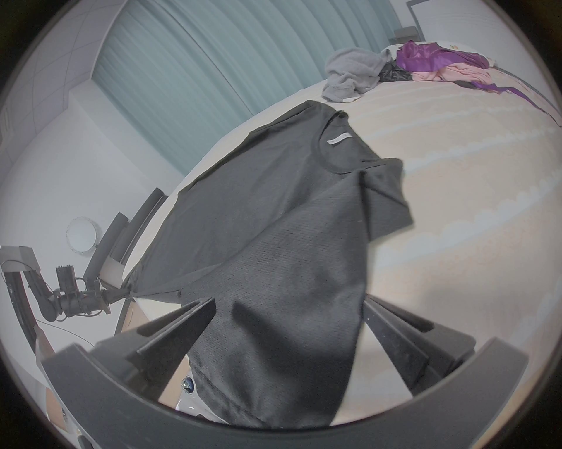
- Checking: how far is the spot at pixel 362,351 from the spot at pixel 341,125?
[A] 27.2 cm
[B] 13.0 cm
- A
- How long would a straight line from the spot at pixel 314,176 to the spot at pixel 240,176 be?
[A] 17.0 cm
[B] 9.0 cm
[C] 31.9 cm
- A
- What's the range from the camera to the spot at pixel 240,176?
[A] 66.2 cm
[B] 43.2 cm
[C] 28.2 cm
- C
- How much more distant than the spot at pixel 262,281 is the spot at pixel 341,125?
[A] 5.4 cm
[B] 2.9 cm
[C] 10.1 cm
- C
- What distance is the spot at pixel 362,351 from the camera at?
[A] 12.1 cm
[B] 8.6 cm
[C] 6.1 cm
[D] 17.1 cm
- C
